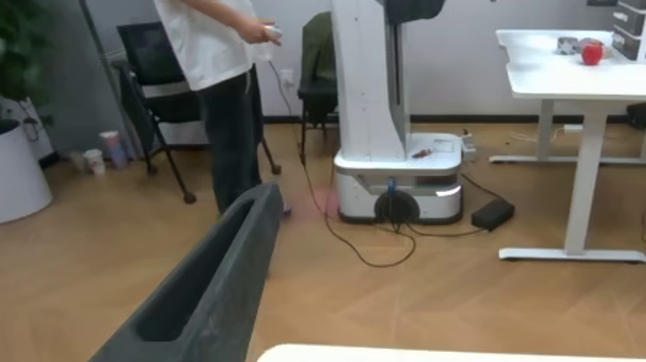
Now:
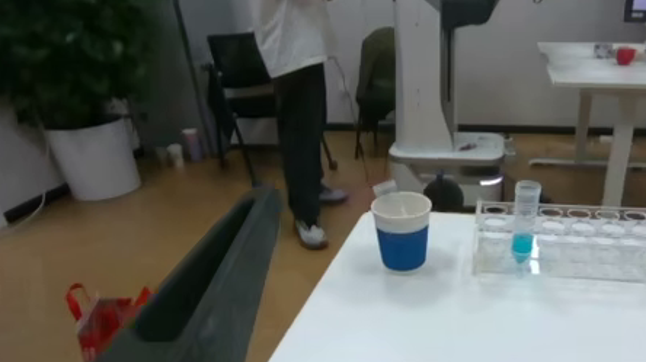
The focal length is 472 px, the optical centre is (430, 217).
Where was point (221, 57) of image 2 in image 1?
[138, 50]
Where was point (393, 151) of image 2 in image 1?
[338, 161]
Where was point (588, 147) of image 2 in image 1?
[552, 141]
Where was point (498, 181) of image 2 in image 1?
[456, 190]
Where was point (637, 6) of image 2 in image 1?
out of view
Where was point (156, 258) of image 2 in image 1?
[65, 299]
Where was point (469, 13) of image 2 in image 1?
[416, 6]
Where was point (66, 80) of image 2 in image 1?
out of view
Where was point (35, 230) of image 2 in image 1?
out of view
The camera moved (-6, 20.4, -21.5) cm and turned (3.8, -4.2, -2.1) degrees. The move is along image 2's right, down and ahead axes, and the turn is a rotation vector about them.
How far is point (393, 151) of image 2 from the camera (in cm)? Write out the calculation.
In image 1: (338, 161)
Lens distortion: small
Corrected for the turn = (338, 161) rotated by (-3.8, 4.2, 2.1) degrees = (375, 190)
Disparity in y = 190 - 151 = 39 px
Pixels from centre = 190 - 217 = -27 px
Depth = (focal length · move down - pixels from centre · move ahead) / disparity = (472 · 20.4 - (-27) · (-21.5)) / 39 = (9628.8 - 580.5) / 39 = 9048.3 / 39 = 232.0 cm
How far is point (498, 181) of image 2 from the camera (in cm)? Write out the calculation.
In image 1: (456, 190)
Lens distortion: small
Corrected for the turn = (456, 190) rotated by (-3.8, 4.2, 2.1) degrees = (491, 223)
Disparity in y = 223 - 181 = 42 px
Pixels from centre = 223 - 217 = 6 px
Depth = (focal length · move down - pixels from centre · move ahead) / disparity = (472 · 20.4 - 6 · (-21.5)) / 42 = (9628.8 - (-129)) / 42 = 9757.8 / 42 = 232.3 cm
